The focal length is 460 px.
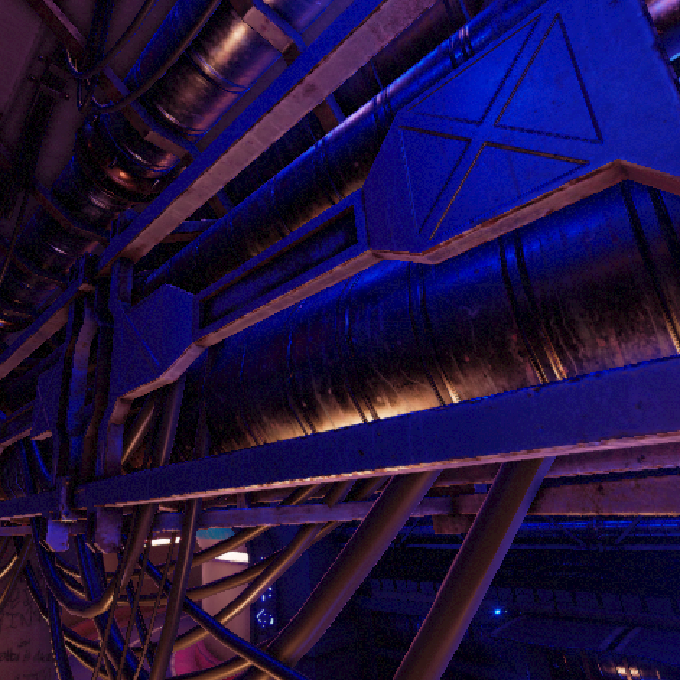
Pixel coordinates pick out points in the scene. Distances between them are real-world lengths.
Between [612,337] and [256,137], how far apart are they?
7.62ft

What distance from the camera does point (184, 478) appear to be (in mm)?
2600

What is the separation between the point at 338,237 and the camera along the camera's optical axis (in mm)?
2392

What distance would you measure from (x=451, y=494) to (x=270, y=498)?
2.09m

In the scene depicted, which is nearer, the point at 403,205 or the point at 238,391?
the point at 403,205

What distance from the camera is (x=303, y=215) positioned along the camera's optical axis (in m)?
3.23

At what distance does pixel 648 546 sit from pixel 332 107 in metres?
21.2

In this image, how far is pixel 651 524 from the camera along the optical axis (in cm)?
1858

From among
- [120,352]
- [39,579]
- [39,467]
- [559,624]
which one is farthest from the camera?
[559,624]

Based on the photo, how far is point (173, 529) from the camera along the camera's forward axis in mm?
3389

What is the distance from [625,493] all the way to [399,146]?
1656 millimetres

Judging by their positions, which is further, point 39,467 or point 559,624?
point 559,624

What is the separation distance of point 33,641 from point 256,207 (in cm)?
1944

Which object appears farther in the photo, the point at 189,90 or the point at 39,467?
the point at 39,467

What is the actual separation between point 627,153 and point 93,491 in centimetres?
378

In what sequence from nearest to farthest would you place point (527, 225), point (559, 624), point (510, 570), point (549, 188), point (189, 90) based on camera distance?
point (549, 188)
point (527, 225)
point (189, 90)
point (559, 624)
point (510, 570)

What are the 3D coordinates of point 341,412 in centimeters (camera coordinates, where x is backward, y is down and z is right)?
(-275, 43, 0)

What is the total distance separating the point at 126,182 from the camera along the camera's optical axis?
4905 mm

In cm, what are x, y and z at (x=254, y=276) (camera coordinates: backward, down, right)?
(-281, -39, -53)

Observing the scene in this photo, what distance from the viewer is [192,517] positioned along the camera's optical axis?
11.0 feet

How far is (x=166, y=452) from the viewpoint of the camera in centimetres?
330

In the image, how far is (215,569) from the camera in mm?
33273

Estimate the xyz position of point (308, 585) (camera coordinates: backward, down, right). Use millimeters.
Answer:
(-25386, 13796, -1868)
